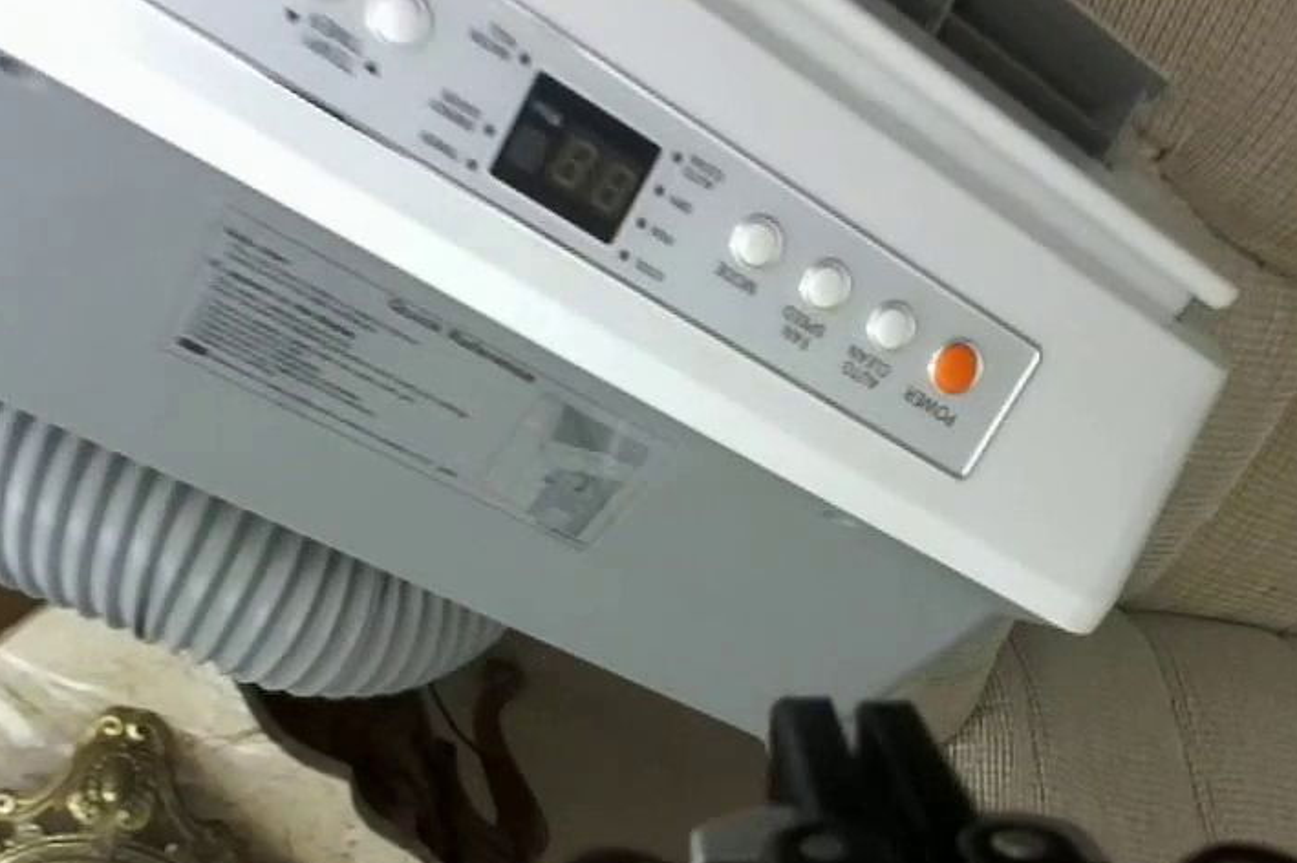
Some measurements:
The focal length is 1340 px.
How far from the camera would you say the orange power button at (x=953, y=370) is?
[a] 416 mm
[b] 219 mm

[a] 416 mm

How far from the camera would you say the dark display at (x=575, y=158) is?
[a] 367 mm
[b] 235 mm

[a] 367 mm

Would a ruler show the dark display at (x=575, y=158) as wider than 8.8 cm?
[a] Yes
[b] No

[b] No

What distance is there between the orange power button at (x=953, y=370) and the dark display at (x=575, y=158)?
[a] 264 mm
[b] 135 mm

[b] 135 mm

